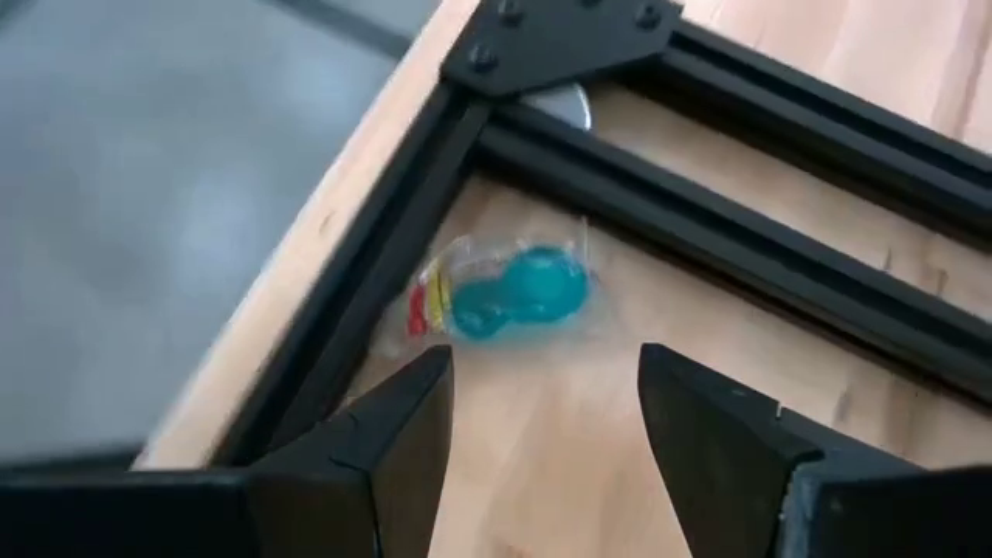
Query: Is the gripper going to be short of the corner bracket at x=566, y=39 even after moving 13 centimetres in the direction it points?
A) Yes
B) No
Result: B)
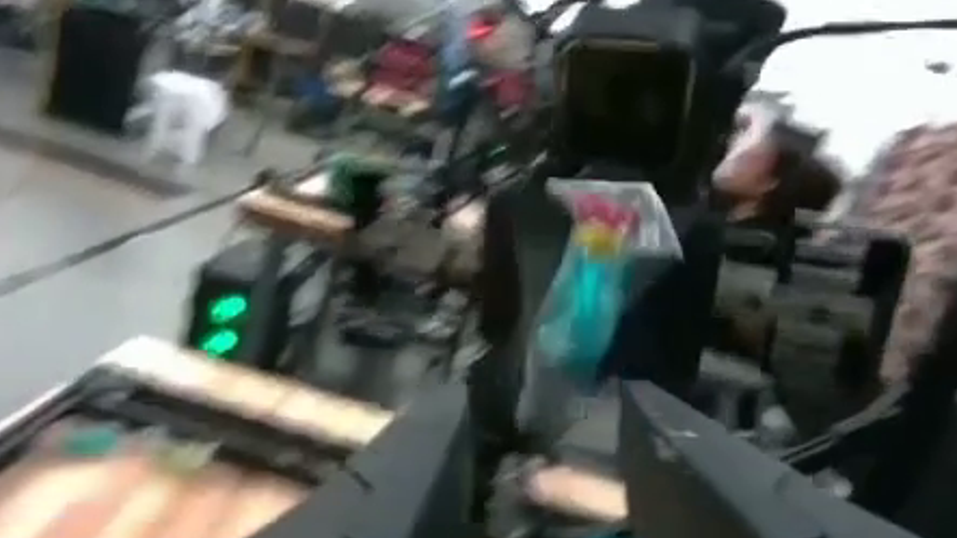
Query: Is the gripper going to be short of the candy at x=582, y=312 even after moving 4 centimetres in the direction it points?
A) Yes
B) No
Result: A)
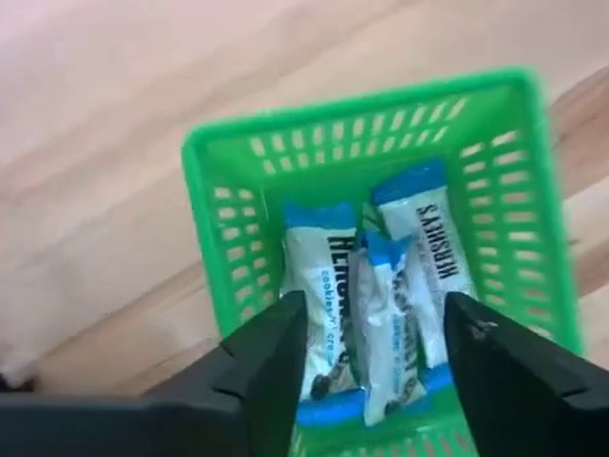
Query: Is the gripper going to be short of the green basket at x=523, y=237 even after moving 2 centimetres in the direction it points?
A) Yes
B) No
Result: A)
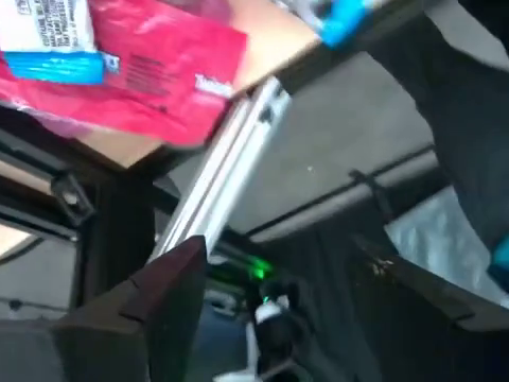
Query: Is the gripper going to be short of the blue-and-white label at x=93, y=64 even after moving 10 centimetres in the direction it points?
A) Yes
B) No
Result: B)
